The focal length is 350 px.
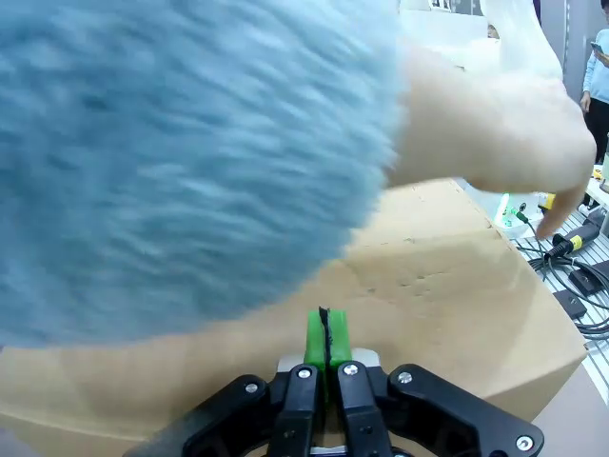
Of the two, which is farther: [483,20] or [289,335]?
[483,20]

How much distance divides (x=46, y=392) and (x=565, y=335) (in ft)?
0.91

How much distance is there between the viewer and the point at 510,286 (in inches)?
7.35

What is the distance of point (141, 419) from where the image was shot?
118mm

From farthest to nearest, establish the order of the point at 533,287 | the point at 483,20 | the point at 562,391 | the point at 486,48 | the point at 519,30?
the point at 483,20 → the point at 486,48 → the point at 519,30 → the point at 562,391 → the point at 533,287

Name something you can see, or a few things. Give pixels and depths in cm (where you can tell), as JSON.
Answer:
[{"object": "fuzzy blue sleeve", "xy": [182, 153]}, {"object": "cardboard box", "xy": [447, 287], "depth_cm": 19.1}]

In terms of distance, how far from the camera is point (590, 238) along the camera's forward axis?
582 millimetres

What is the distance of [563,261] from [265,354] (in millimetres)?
669

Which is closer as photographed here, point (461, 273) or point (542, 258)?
point (461, 273)

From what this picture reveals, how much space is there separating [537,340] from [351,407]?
0.432 ft

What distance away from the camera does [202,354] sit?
147 mm

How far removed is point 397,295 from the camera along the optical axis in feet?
0.62

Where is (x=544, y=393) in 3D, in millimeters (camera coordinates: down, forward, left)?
(90, 143, -135)

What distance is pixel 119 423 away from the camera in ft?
0.38

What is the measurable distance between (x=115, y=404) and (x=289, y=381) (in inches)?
3.45

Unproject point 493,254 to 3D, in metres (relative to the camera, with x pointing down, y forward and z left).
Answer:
(0.015, 0.213, -0.132)

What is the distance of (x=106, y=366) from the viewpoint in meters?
0.14

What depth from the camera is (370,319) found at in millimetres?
175
